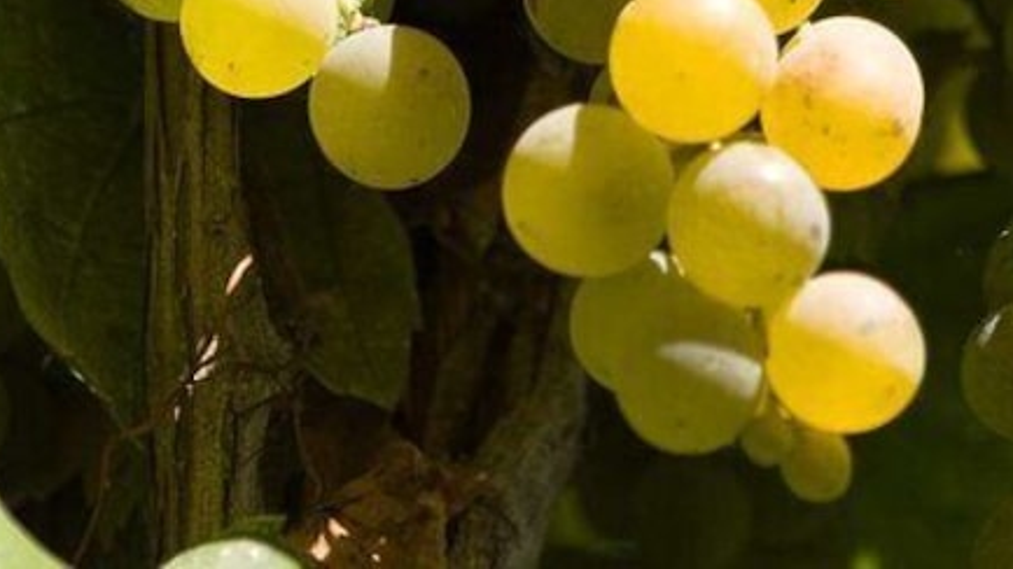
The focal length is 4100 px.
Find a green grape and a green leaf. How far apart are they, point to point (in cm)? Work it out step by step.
Green grape: at (748, 225), depth ≈ 35.2 cm
Green leaf: at (50, 122), depth ≈ 41.3 cm
Gap across the image ≈ 6.9 cm
Depth gap = 41.3 - 35.2 = 6.1 cm
Total distance = √(gap across the image² + depth gap²) = √(6.9² + 6.1²) = 9.2 cm
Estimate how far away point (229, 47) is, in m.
0.373
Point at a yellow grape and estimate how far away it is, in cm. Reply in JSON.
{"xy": [692, 57], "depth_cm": 35.3}
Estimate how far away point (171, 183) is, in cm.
39.8
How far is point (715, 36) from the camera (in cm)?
35.3
